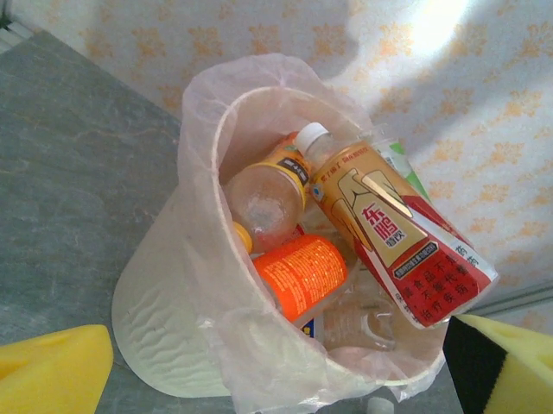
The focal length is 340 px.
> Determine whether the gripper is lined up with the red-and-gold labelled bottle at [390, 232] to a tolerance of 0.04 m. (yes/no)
No
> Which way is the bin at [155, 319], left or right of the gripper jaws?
Left
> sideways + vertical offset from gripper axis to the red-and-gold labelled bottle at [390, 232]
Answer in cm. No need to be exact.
Right: 8 cm, down: 5 cm
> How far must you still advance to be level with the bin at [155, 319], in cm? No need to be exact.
About 15 cm
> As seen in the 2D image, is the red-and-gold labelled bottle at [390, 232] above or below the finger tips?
Above
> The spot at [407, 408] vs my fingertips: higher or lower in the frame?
Lower
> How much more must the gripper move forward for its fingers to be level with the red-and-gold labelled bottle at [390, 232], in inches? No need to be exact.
About 5 in
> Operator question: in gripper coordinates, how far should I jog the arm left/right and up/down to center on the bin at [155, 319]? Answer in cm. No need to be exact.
Left: 10 cm, down: 14 cm
